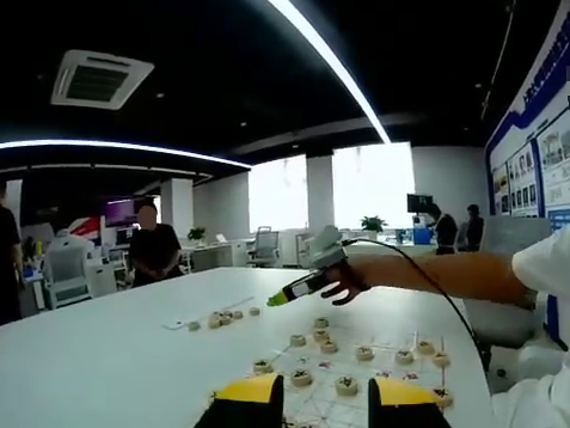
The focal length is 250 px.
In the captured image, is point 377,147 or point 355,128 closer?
point 355,128

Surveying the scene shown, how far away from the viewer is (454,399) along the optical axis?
0.575 ft

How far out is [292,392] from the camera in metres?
0.249

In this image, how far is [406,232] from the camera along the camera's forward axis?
2.416 metres

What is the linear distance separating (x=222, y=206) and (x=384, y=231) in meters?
4.486

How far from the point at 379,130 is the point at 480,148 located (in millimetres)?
2153

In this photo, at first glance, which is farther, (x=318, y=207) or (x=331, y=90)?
(x=318, y=207)

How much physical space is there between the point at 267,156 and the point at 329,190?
1.783m

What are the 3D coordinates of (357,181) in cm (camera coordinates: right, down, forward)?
(144.1, -69.2, 496.7)

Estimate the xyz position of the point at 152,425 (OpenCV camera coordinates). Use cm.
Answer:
(-16.0, 21.5, 17.8)

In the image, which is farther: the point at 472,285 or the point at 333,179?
the point at 333,179

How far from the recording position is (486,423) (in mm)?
120

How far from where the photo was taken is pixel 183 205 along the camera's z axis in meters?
6.483

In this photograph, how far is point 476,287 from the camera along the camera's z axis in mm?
335

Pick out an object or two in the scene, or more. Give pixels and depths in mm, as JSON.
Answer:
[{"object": "chessboard", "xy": [347, 391], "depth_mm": 230}]

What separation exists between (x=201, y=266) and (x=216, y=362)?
14.203ft

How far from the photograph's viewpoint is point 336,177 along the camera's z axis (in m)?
5.213

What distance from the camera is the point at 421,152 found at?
172.38 inches
